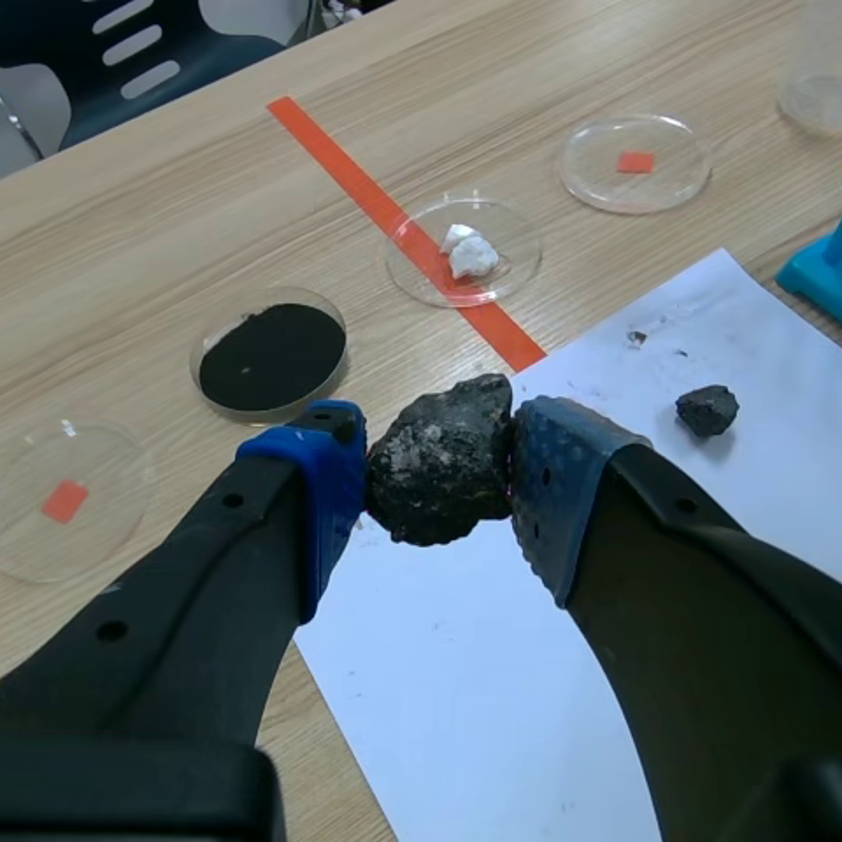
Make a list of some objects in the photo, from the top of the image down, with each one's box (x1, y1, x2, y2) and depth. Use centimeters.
1. clear petri dish: [556, 114, 712, 214]; 43.2 cm
2. clear petri dish: [382, 196, 542, 307]; 41.1 cm
3. white rock: [440, 225, 479, 254]; 40.4 cm
4. white rock: [449, 235, 500, 279]; 39.1 cm
5. clear petri dish: [189, 288, 347, 425]; 38.5 cm
6. black powder: [198, 303, 346, 412]; 38.3 cm

